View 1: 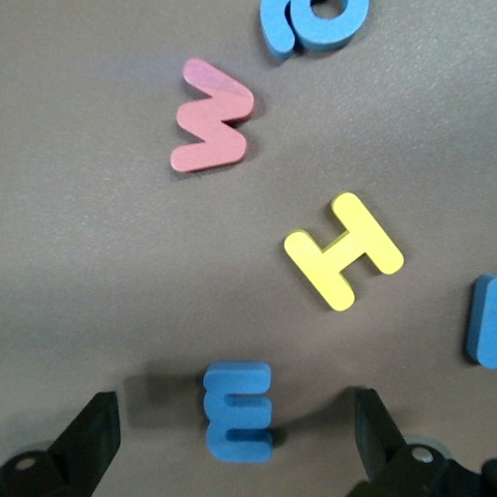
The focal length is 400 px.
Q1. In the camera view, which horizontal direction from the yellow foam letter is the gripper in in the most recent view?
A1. left

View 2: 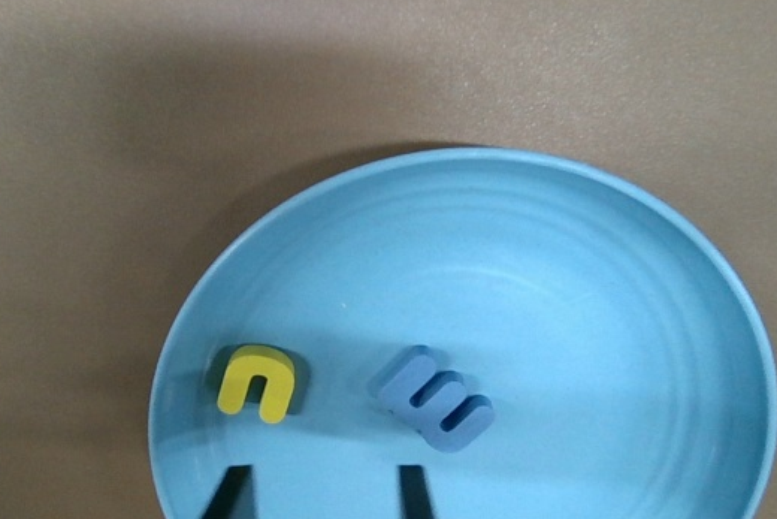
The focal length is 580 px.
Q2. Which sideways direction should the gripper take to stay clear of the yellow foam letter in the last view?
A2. right

